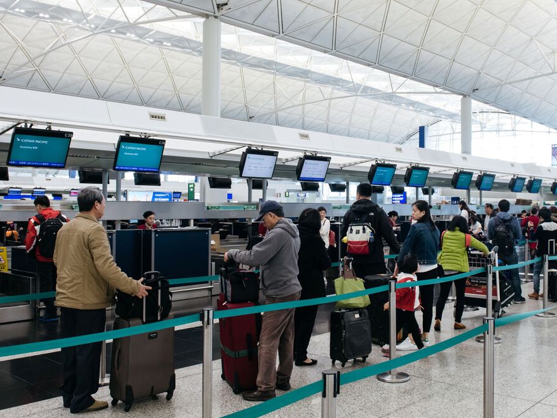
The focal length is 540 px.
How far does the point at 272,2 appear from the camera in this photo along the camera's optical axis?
1799cm

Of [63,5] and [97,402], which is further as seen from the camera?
[63,5]

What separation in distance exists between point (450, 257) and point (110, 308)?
251 inches

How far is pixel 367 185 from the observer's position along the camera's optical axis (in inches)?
275

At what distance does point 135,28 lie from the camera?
25876 mm

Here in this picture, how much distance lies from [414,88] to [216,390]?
36.7 metres

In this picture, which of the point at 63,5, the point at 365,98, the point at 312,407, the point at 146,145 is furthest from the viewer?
the point at 365,98

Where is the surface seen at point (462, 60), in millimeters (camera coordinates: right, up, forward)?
(8582, 6924, 24472)

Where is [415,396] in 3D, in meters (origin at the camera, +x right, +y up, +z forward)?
(1.32, -1.81, 5.17)

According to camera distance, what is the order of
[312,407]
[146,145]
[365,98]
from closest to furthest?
[312,407] → [146,145] → [365,98]

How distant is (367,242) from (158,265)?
17.3 ft

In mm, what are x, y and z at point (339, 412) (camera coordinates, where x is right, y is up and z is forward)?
(548, -1804, 4830)

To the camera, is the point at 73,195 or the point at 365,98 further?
the point at 365,98

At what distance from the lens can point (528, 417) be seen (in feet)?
14.9

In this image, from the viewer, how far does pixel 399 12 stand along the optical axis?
801 inches

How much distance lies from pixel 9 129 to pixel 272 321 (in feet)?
20.7

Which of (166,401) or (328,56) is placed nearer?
(166,401)

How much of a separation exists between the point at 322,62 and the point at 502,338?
28475 millimetres

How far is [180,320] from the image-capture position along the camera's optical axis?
4117mm

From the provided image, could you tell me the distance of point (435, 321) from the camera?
25.8ft

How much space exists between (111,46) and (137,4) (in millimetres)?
6162

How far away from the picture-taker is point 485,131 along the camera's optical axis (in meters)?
50.1

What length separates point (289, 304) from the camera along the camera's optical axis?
4.94m
